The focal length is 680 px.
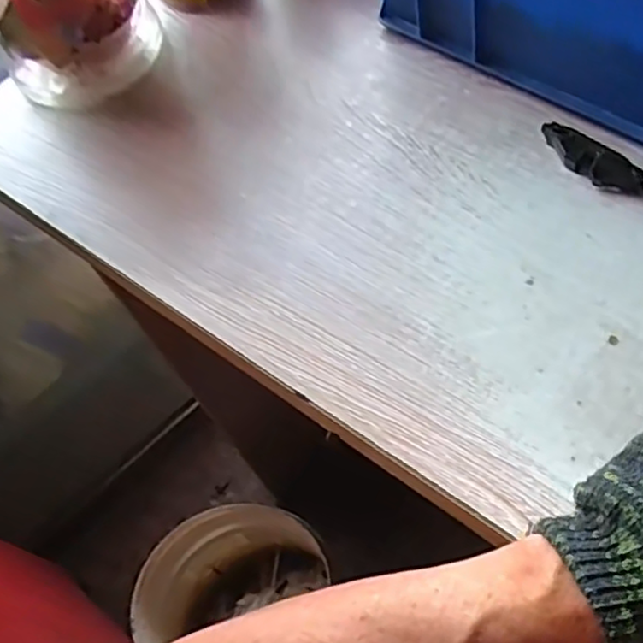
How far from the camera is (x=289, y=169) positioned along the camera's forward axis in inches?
20.85

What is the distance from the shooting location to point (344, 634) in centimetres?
28.9

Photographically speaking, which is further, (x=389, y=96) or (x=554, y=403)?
(x=389, y=96)

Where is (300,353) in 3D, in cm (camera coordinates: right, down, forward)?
(-0.9, 2.3, 43.5)

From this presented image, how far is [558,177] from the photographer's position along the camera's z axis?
0.472 m

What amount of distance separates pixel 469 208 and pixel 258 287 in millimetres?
151

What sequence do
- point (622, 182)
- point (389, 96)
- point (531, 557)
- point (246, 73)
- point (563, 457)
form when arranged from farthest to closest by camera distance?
point (246, 73)
point (389, 96)
point (622, 182)
point (563, 457)
point (531, 557)

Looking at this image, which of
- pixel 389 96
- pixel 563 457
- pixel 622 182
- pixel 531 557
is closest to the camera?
pixel 531 557

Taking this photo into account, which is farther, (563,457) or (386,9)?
(386,9)

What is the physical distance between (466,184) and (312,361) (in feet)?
0.554

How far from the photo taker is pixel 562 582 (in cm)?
27.6

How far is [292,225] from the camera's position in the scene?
1.650ft

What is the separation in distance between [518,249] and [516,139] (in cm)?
9.5

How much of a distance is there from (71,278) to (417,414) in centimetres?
117.5

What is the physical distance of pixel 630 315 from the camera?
1.313 feet

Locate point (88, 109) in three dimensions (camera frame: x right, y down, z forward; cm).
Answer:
(-16.3, -14.8, 60.1)

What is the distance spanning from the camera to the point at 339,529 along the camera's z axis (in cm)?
114.3

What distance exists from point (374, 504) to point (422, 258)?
2.541 feet

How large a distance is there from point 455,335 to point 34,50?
35.9 cm

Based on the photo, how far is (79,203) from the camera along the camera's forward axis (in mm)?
556

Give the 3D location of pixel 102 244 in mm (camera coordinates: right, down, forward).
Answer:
(-140, -44, 522)

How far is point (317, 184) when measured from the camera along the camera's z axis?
0.512 m
